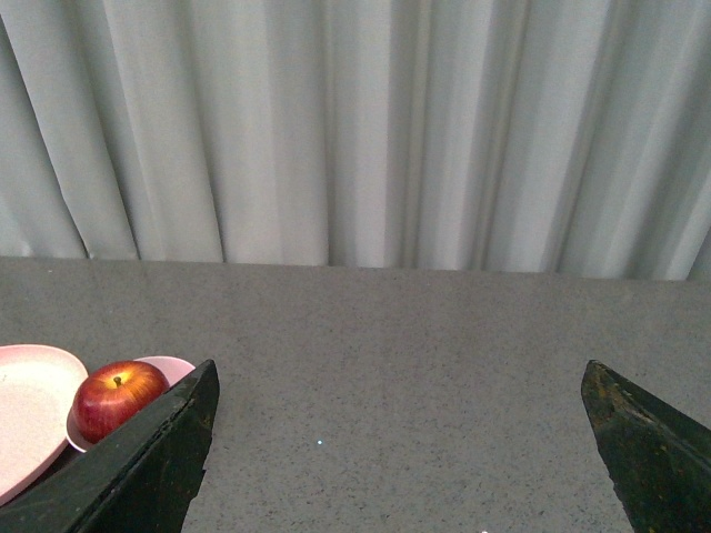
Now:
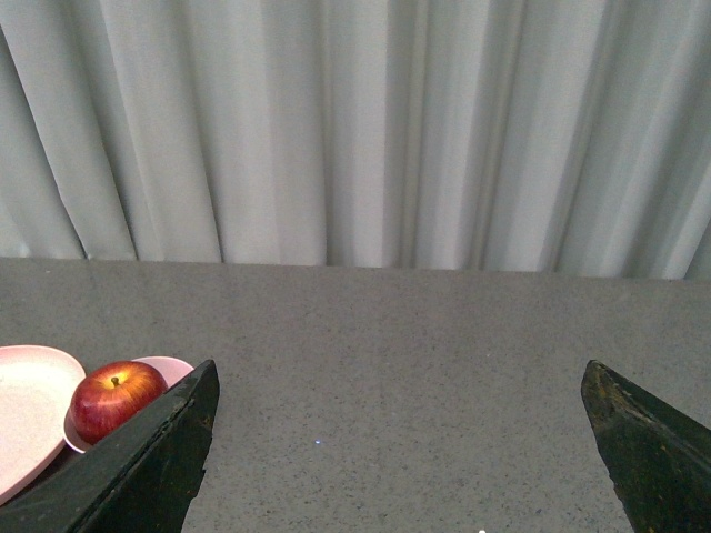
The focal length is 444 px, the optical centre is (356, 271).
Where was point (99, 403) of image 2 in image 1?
[101, 403]
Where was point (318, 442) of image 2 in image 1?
[320, 442]
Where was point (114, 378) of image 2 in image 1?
[117, 377]
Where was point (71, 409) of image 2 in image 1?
[74, 408]
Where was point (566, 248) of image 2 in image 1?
[568, 248]
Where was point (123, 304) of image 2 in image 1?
[125, 304]
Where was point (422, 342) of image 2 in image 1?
[424, 343]
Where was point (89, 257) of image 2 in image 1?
[91, 256]
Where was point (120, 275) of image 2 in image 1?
[122, 275]
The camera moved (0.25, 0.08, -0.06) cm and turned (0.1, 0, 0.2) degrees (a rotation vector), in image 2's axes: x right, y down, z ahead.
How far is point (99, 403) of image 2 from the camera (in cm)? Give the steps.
Same point in image 1: (101, 403)
Lens distortion: small
Corrected for the turn = (101, 403) rotated by (-0.1, 0, -0.2) degrees = (101, 405)
Parallax in x = 101 - 99 = 2 px, too small to triangulate
Depth ~ 37.6 cm
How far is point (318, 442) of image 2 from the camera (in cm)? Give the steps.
Same point in image 1: (320, 442)
Lens distortion: small
Corrected for the turn = (320, 442) rotated by (-0.1, 0, -0.2) degrees = (321, 443)
Parallax in x = 321 - 318 = 3 px, too small to triangulate
Depth ~ 42.8 cm
